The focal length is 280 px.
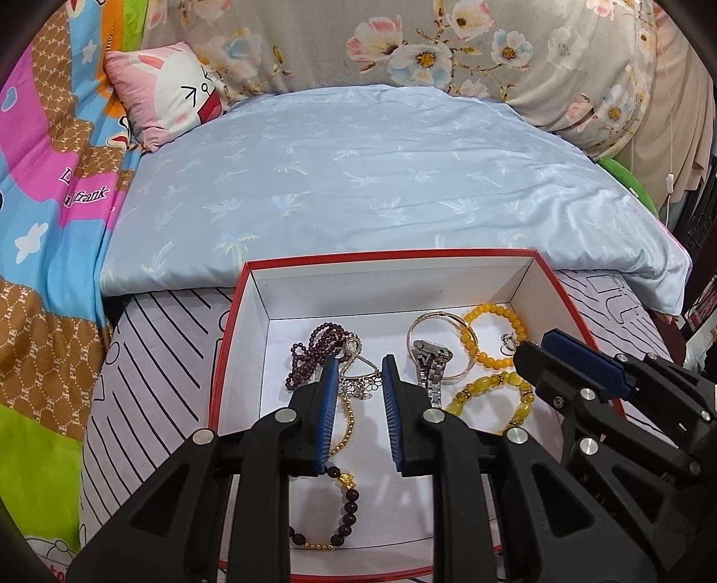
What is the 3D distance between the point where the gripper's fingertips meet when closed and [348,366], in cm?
6.7

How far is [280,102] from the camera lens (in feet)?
2.07

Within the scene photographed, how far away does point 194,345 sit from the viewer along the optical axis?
19.7 cm

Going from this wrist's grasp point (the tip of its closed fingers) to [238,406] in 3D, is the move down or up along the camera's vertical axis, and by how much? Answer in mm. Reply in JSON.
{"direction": "down", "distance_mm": 31}

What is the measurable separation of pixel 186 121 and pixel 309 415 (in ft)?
2.60

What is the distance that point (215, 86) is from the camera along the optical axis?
61.5cm

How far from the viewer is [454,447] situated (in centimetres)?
6.3

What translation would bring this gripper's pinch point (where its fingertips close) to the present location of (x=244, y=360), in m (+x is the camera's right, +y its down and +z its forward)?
(-0.071, 0.008, 0.026)

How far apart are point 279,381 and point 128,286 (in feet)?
0.64

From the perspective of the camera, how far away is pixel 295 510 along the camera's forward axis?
12.4 centimetres

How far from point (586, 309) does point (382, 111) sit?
2.041 feet

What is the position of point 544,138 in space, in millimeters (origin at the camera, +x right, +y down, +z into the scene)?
(618, -509, 657)

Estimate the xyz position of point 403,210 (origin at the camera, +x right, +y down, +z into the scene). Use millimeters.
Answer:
(46, -83, 272)

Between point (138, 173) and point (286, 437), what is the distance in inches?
23.23

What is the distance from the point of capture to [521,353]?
115mm

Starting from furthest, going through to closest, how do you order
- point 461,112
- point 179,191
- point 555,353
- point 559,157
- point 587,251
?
1. point 461,112
2. point 559,157
3. point 179,191
4. point 587,251
5. point 555,353

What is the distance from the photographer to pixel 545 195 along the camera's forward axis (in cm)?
32.9

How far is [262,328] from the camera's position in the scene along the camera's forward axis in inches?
7.97

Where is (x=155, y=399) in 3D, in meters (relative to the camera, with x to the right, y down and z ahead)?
(-0.162, 0.086, 0.162)

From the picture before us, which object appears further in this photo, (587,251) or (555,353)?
(587,251)

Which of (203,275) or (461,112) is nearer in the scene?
(203,275)

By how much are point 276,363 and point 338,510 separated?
11.5 cm

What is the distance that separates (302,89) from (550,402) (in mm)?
1000

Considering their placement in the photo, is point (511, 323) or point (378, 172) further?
point (378, 172)

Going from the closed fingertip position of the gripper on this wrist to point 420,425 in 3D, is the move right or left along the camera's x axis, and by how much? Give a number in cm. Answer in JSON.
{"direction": "right", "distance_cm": 1.9}

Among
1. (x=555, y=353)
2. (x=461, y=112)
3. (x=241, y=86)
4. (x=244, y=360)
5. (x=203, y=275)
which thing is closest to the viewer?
(x=555, y=353)

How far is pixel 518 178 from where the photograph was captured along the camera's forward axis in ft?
1.19
